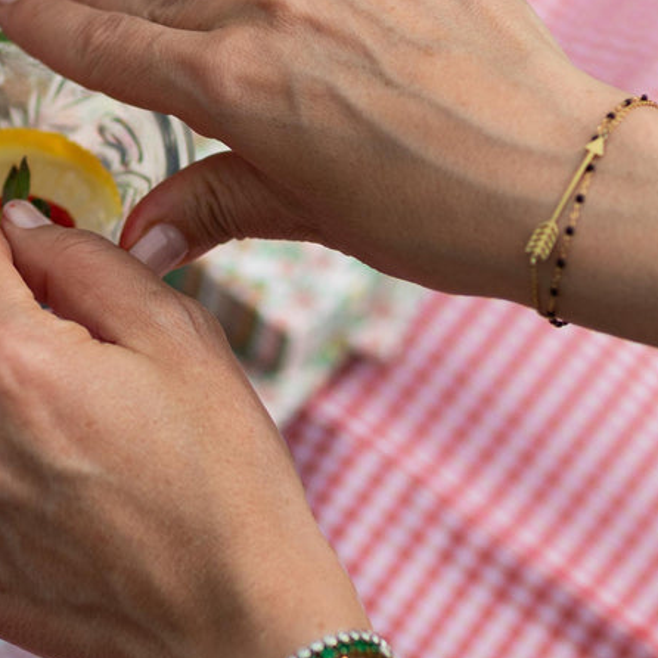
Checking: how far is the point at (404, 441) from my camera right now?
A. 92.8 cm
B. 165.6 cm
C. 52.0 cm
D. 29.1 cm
A. 92.8 cm
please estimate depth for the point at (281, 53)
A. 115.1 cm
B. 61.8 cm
B. 61.8 cm
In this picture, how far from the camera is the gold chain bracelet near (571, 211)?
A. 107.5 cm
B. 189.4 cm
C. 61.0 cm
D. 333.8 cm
C. 61.0 cm
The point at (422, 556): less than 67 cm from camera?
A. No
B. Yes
A. No
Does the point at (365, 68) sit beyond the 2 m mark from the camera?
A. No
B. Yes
A. No
